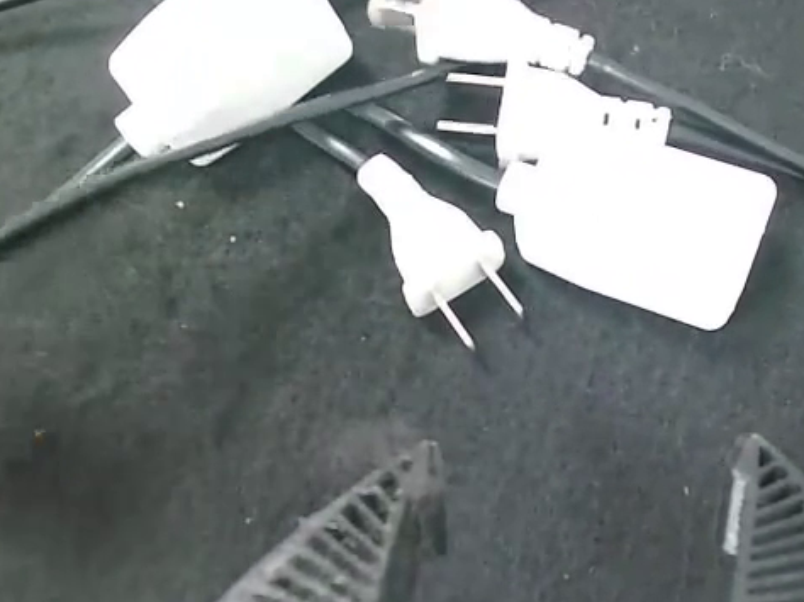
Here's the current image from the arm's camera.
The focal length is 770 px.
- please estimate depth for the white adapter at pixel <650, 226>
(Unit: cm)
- Roughly 16.0 centimeters
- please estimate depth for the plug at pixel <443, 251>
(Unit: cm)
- Roughly 17.0 centimeters
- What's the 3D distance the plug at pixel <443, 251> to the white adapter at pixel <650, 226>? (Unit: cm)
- Roughly 4.5 centimeters
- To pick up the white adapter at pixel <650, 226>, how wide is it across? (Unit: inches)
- Roughly 1.3 inches
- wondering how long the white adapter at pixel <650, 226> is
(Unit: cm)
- Roughly 5.7 centimeters
